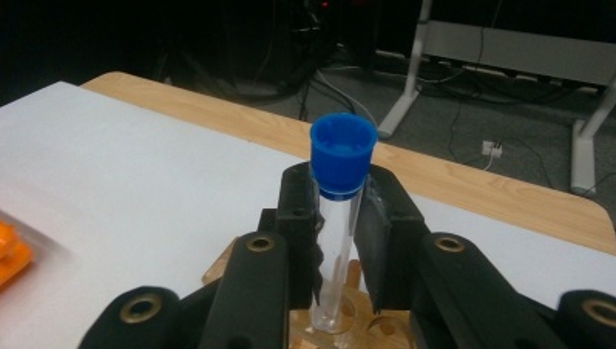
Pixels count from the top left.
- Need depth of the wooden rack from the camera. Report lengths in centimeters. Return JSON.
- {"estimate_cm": 17.2}
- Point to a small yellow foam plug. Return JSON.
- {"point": null}
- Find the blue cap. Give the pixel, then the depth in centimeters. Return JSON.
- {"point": [343, 155], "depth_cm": 7.4}
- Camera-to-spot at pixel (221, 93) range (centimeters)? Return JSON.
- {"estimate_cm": 159.9}
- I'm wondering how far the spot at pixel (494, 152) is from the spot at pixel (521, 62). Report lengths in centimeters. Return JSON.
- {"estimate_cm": 39.3}
